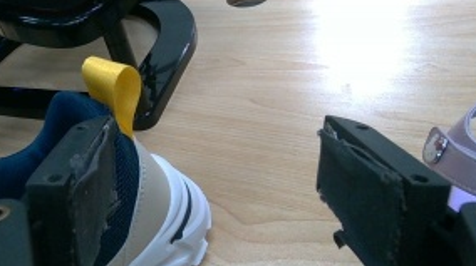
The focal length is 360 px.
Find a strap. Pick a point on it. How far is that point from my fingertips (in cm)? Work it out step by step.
Where the fingertips would meet: at (213, 147), depth ≈ 11.2 cm
Strap: at (113, 79), depth ≈ 15.0 cm
Forward = object depth - fingertip depth = 15.0 - 11.2 = 3.8 cm
Right of the fingertips ≈ -3.8 cm
Down from the fingertips ≈ -2.5 cm
Total distance = √(forward² + right² + down²) = √(3.8² + (-3.8)² + (-2.5)²) = 5.9 cm
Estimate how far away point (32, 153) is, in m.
0.176
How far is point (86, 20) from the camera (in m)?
0.224
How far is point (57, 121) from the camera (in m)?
0.167
